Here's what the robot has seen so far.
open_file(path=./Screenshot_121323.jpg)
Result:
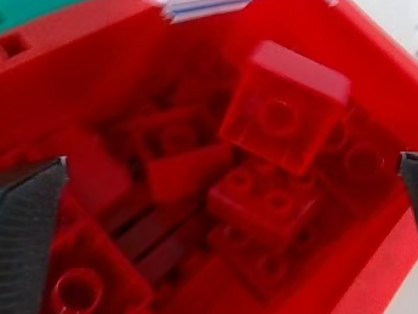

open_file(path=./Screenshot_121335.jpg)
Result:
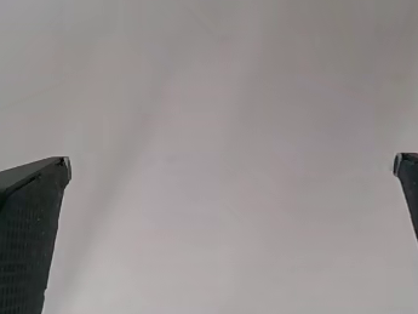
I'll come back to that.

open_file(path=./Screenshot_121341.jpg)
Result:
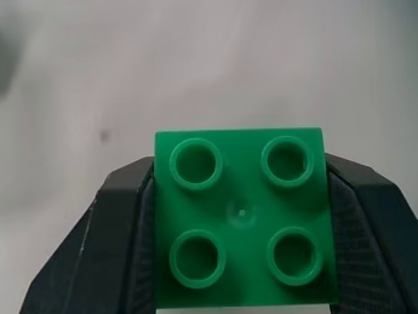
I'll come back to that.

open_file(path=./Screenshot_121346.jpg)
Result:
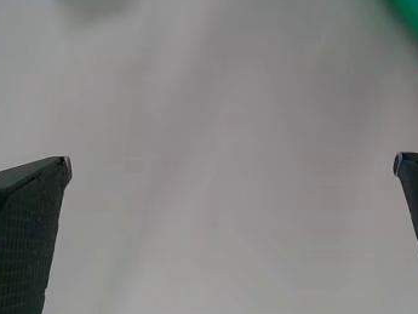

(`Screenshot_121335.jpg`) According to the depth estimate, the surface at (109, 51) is 6.9 in from the camera.
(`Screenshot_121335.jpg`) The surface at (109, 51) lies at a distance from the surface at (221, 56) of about 1.6 in.
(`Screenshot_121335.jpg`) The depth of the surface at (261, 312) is 6.1 in.
